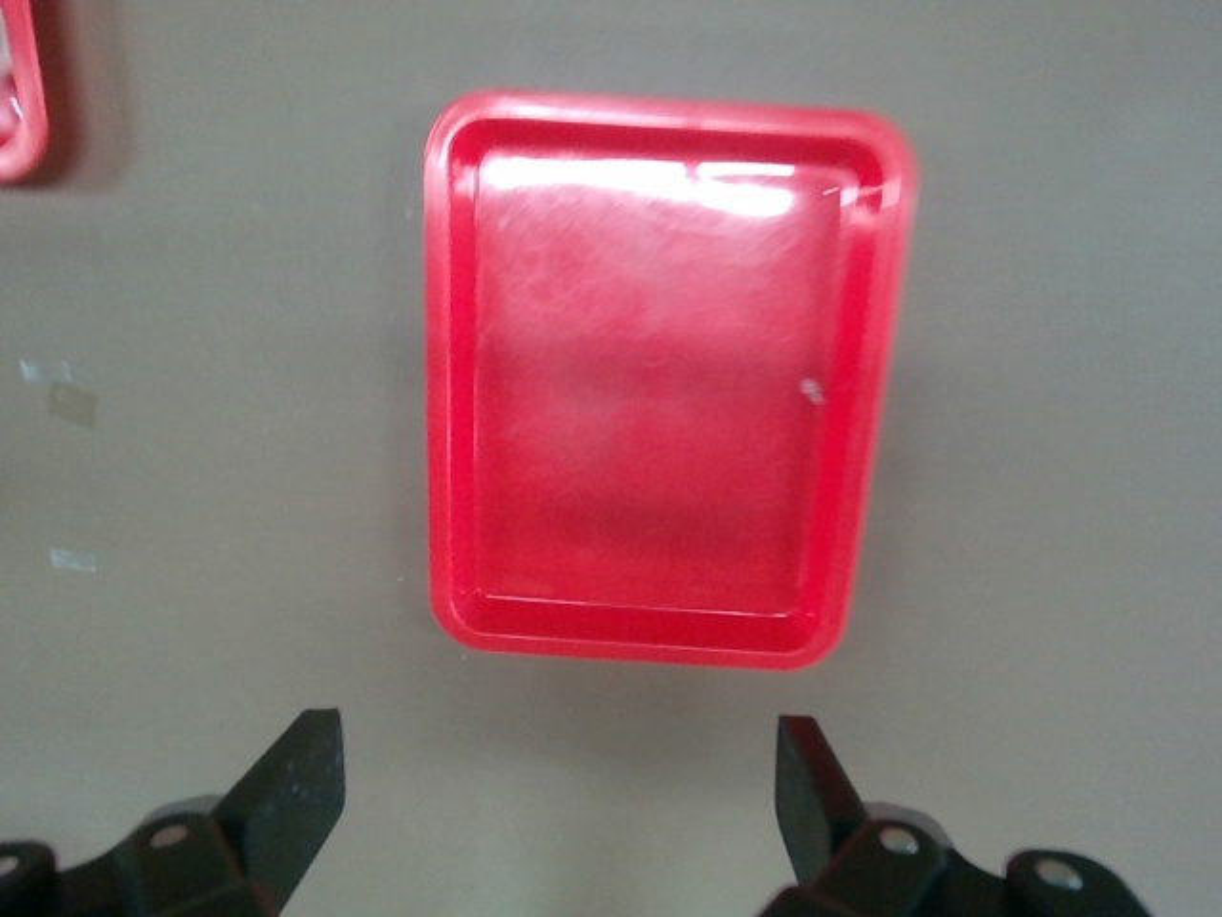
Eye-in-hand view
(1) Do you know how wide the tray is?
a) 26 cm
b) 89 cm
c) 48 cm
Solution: a)
